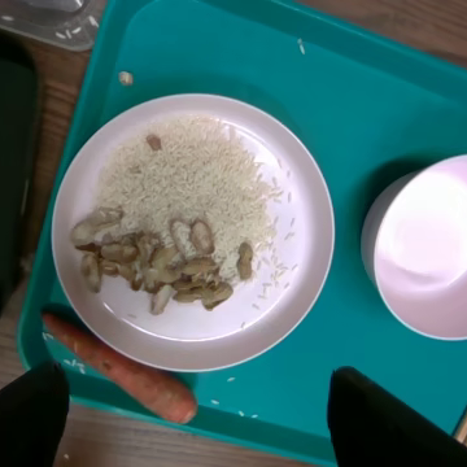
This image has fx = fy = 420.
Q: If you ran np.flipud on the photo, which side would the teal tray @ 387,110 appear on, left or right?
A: right
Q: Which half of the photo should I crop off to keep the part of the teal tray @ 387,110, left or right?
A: left
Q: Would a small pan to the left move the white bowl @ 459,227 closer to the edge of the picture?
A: yes
